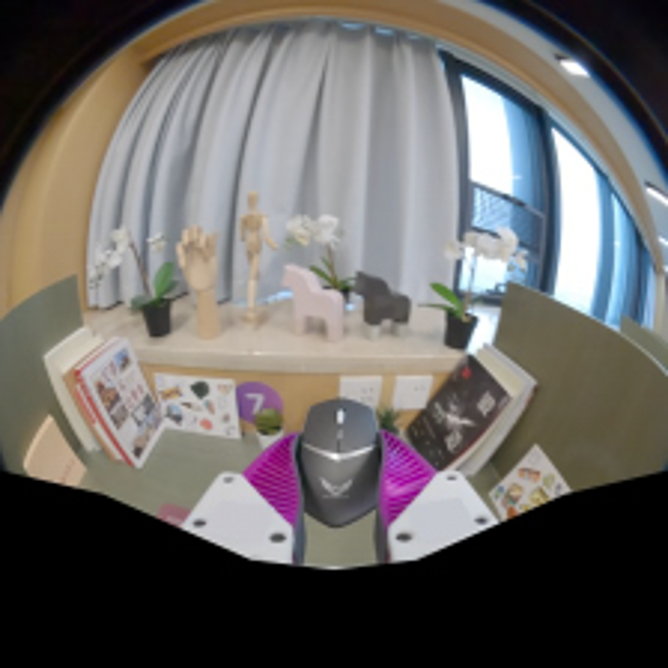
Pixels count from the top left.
How far away from the viewer does the back stand orchid pots at <454, 314> sit, in mm? Digits only. Answer: 564
Work out how far the book at <463, 410> is from the camera's viewpoint. (Unit: mm) Digits only. Answer: 468
Does the purple cup at <260, 401> sit beyond the 840 mm mark from the camera? Yes or no? Answer: no
What distance separates the beige table at <180, 448> from the camera, in mm? Digits only. Answer: 480
